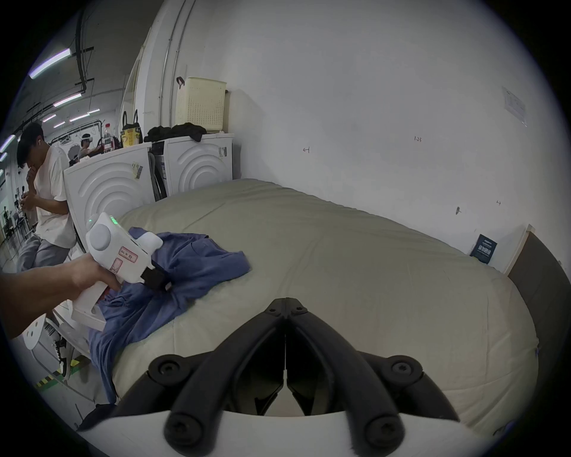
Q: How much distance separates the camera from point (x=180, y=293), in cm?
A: It's about 31.3 cm away.
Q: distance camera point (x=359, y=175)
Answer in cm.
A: That's 87.8 cm.
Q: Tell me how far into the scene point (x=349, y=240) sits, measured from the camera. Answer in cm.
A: Close to 58.0 cm.
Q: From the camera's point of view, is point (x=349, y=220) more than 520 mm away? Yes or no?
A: yes
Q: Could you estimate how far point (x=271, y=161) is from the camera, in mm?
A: Depth: 1199 mm.
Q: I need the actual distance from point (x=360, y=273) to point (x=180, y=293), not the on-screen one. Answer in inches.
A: About 18.1 in, straight-line.
